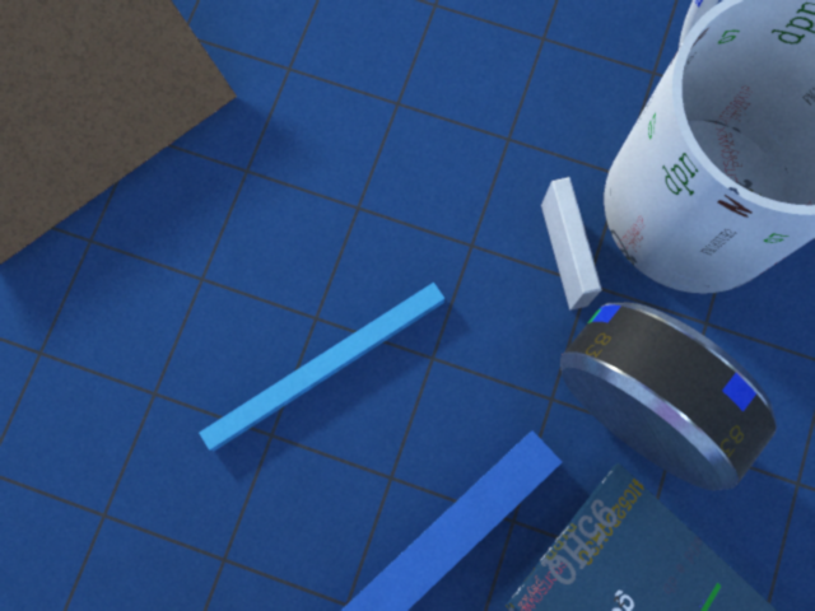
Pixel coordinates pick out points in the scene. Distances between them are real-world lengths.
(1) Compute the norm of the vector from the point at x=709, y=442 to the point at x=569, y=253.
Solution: ~10.8 cm
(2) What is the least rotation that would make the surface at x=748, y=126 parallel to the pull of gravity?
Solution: ~0°
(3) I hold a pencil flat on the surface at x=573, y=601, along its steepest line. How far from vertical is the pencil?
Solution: ~63°
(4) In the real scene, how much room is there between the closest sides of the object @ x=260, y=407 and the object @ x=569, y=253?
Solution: ~5.7 cm
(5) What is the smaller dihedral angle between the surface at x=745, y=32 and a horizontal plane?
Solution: ~90°
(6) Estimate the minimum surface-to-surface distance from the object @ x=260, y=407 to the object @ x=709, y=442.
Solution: ~6.3 cm
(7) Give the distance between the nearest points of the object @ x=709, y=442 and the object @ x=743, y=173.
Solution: ~3.5 cm
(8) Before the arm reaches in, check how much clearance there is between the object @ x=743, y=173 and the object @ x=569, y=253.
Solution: ~2.1 cm
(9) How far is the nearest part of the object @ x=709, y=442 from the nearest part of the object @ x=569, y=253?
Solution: ~1.0 cm
